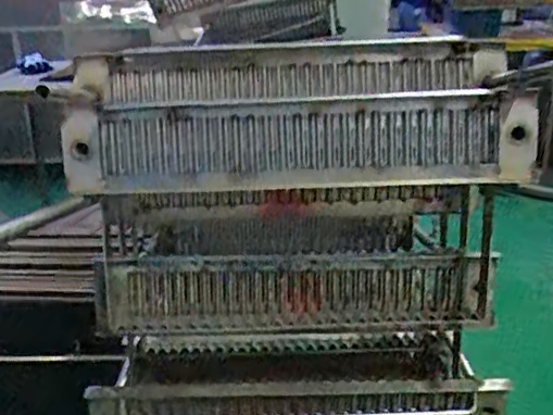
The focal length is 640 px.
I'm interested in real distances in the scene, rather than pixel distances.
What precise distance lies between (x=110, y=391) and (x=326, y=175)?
11.79 inches

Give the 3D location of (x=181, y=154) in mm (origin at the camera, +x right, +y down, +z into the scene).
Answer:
(-88, -49, 596)

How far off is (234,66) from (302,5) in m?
0.880

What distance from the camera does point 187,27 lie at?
5.959ft

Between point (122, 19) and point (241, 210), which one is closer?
point (241, 210)

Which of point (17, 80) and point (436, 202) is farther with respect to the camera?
point (17, 80)

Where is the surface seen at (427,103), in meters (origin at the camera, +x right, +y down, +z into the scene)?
(0.133, -0.091, 0.565)

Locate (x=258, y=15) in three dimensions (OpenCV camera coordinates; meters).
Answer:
(-0.046, -0.480, 1.603)

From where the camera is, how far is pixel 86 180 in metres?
0.581

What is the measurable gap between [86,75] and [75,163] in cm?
8.5

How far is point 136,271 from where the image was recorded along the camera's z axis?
2.186ft

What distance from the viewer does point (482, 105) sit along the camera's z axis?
58.2cm

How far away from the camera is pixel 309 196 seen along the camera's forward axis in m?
0.715

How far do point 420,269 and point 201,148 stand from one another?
26.7cm

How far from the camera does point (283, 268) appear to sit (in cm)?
67.5

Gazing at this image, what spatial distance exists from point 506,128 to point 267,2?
1085 millimetres

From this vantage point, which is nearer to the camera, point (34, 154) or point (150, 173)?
point (150, 173)

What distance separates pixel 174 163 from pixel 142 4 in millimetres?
2153

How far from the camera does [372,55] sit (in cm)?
63.7

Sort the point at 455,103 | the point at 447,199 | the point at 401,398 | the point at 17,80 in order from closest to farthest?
the point at 455,103 < the point at 401,398 < the point at 447,199 < the point at 17,80

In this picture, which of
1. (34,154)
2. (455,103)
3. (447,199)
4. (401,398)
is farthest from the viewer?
(34,154)

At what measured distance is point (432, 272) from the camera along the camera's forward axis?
2.227ft

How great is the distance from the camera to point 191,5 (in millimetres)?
1764
